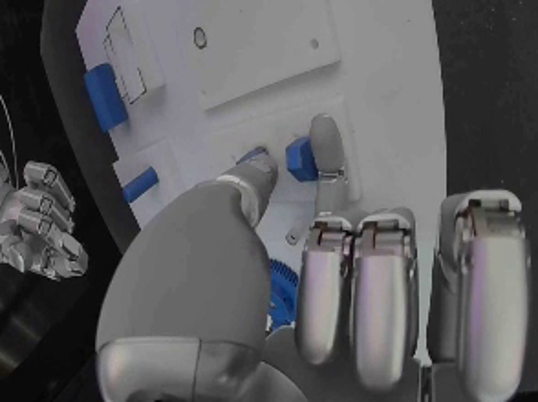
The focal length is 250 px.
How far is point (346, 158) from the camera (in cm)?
13.8
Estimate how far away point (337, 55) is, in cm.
11.6
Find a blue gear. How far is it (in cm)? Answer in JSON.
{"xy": [284, 282], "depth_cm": 20.8}
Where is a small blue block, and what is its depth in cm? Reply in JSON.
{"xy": [101, 84], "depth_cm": 20.7}
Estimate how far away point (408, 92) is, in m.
0.110
